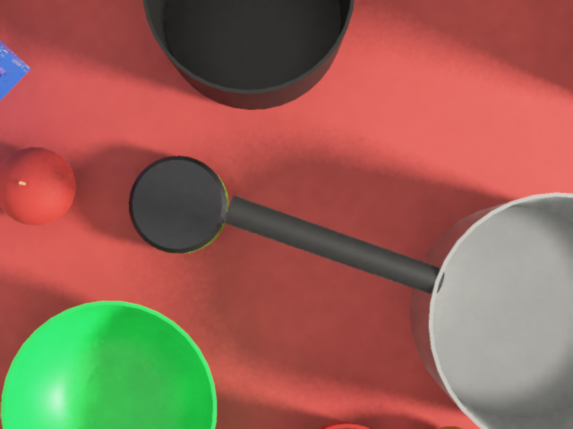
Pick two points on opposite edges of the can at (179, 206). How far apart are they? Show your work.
True size ≈ 8.4 cm
Opposite edges: (179, 155), (179, 253)
Size in the image = 253 - 155 = 98 px
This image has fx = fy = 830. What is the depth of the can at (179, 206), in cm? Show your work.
Distance = focal length · true size / size in the image = 830 · 8.4 / 98 = 71.1 cm
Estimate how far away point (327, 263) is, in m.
0.750
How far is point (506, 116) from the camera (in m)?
0.755
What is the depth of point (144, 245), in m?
0.750
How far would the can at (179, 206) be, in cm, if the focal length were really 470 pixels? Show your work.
Distance = focal length · true size / size in the image = 470 · 8.4 / 98 = 40.3 cm
